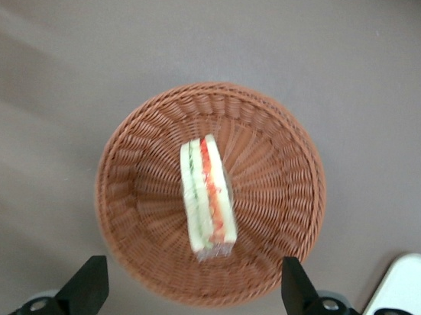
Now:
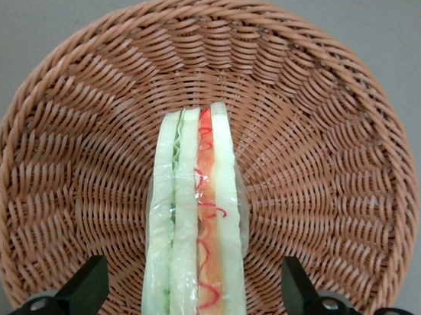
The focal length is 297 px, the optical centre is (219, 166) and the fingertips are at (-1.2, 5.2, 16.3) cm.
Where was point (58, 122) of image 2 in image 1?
[125, 159]
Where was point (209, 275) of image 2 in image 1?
[216, 218]
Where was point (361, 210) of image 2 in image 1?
[298, 178]
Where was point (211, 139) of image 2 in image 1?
[208, 155]
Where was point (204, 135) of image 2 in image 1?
[204, 153]
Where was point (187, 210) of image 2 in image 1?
[202, 192]
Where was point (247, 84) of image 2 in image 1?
[223, 120]
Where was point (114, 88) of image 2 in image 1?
[151, 135]
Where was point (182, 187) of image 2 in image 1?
[197, 181]
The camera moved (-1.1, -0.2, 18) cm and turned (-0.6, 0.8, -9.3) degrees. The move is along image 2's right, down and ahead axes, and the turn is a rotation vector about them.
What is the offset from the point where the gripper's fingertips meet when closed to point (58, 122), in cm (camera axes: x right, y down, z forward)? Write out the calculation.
Same point in image 1: (125, 159)
Lens distortion: small
With the camera's turn undone = (125, 159) rotated by (0.6, -0.8, 9.3) degrees = (123, 140)
Disparity in x = 123 - 58 = 65 px
Pixels from centre = 123 - 219 = -96 px
Depth = (focal length × move right - pixels from centre × move ahead) / disparity = (297 × (-1.1) - (-96) × 18) / 65 = (-326.7 - (-1728)) / 65 = 1401.3 / 65 = 21.6 cm
Right of the camera = (x - centre x) × depth / focal length = (58 - 219) × 21.6 / 297 = -11.7 cm
Down from the camera = (y - centre y) × depth / focal length = (122 - 166) × 21.6 / 297 = -3.2 cm
Offset = (right, down, depth) - fingertips = (-11.7, -3.2, 21.6) - (-1.2, 5.2, 16.3) = (-10.5, -8.4, 5.3) cm
Between the fingers? no
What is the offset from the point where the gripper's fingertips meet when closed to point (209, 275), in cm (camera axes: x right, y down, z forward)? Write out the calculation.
Same point in image 1: (216, 218)
Lens distortion: small
With the camera's turn undone = (216, 218) rotated by (0.6, -0.8, 9.3) degrees = (204, 213)
Disparity in y = 213 - 275 = -62 px
Pixels from centre = 213 - 166 = 47 px
Depth = (focal length × move down - pixels from centre × move ahead) / disparity = (297 × (-0.2) - 47 × 18) / (-62) = (-59.4 - 846) / (-62) = -905.4 / (-62) = 14.6 cm
Right of the camera = (x - centre x) × depth / focal length = (209 - 219) × 14.6 / 297 = -0.5 cm
Down from the camera = (y - centre y) × depth / focal length = (275 - 166) × 14.6 / 297 = 5.4 cm
Offset = (right, down, depth) - fingertips = (-0.5, 5.4, 14.6) - (-1.2, 5.2, 16.3) = (0.7, 0.2, -1.7) cm
Between the fingers? yes
